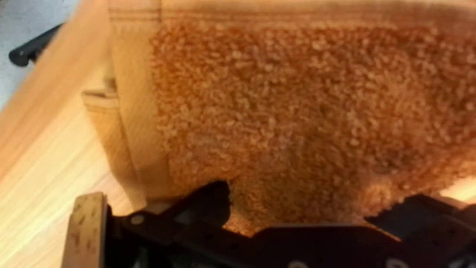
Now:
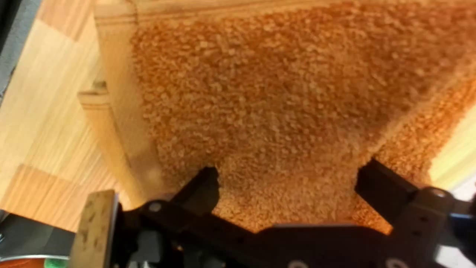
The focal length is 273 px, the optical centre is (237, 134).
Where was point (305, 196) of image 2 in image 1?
out of view
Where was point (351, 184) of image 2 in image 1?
out of view
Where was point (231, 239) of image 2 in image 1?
on the gripper
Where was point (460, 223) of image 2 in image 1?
out of view
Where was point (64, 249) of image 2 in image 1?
out of view
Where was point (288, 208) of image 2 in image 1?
out of view
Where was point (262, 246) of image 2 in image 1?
on the gripper
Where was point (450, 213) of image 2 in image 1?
on the gripper
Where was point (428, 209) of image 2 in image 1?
on the gripper
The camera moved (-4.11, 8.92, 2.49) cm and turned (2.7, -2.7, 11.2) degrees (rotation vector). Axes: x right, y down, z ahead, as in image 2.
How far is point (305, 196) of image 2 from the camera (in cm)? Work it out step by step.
In image 1: out of view, so can't triangulate
Depth ≈ 15.4 cm
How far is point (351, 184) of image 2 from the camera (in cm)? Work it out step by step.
In image 1: out of view, so can't triangulate
Depth ≈ 14.9 cm
